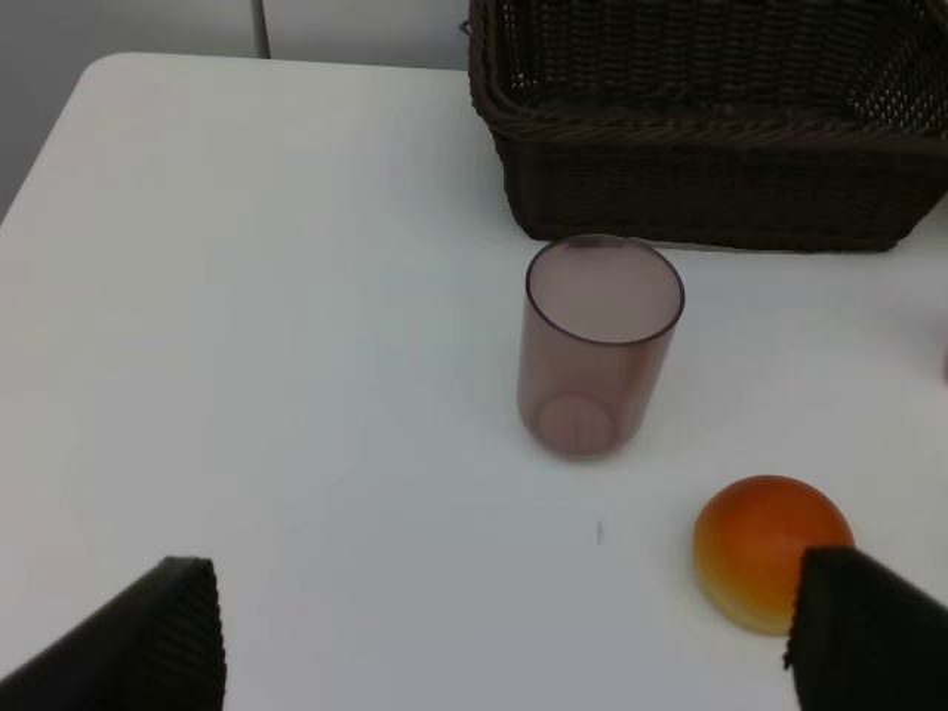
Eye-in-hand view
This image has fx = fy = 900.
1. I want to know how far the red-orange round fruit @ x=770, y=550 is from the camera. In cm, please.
38.2 cm, roughly.
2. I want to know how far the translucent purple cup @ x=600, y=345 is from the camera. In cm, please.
37.9 cm, roughly.
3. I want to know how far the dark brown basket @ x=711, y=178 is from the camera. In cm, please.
49.8 cm, roughly.
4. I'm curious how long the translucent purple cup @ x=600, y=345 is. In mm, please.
Looks like 109 mm.
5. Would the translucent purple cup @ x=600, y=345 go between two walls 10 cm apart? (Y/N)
Y
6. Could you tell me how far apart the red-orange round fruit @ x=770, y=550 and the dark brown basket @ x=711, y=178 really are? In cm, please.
That's roughly 21.3 cm.
